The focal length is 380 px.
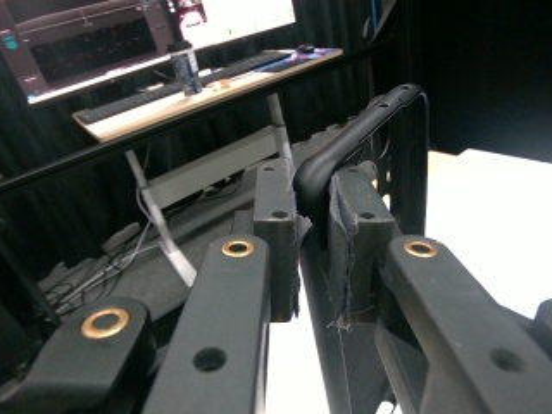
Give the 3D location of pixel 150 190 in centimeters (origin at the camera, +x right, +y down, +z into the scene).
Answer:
(-56.0, -7.4, 169.0)

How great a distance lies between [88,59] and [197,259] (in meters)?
0.946

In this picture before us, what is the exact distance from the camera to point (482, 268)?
44.7 cm

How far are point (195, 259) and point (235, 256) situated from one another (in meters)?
1.769

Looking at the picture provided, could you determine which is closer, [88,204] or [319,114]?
[88,204]

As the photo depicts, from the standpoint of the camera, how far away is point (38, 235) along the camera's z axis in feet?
6.100

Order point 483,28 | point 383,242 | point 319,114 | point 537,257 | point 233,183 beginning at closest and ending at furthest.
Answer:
point 383,242 < point 537,257 < point 483,28 < point 233,183 < point 319,114

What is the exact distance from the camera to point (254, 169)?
8.060 ft

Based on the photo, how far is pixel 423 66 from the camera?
1513mm

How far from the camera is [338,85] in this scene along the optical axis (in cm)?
257.1

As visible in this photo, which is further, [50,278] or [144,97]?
[50,278]

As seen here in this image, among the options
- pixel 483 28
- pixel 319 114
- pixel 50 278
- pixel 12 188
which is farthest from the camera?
pixel 319 114

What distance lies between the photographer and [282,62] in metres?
1.519

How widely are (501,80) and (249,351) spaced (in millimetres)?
1495

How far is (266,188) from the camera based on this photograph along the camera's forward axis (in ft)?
0.326

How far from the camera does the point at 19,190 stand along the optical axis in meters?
0.930

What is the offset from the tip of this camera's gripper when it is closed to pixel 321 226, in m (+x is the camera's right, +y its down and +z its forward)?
(0.001, 0.004, -0.005)

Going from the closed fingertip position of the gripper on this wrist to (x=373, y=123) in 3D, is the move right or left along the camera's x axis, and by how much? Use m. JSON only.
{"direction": "right", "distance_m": 0.021}

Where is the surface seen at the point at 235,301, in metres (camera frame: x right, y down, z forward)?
(-0.007, 0.016, 0.062)

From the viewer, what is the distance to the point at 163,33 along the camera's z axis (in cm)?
153.7

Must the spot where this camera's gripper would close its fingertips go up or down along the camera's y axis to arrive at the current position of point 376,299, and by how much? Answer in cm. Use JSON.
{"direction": "down", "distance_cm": 2.0}

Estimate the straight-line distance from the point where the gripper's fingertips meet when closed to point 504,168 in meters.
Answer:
0.634

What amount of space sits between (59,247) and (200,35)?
1.258 m

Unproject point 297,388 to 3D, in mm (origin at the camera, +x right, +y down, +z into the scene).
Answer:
(21, 178, 365)

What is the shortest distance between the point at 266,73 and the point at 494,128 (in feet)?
2.825

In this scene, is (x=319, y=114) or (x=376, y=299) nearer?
(x=376, y=299)

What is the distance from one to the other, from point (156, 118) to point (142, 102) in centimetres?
28.9
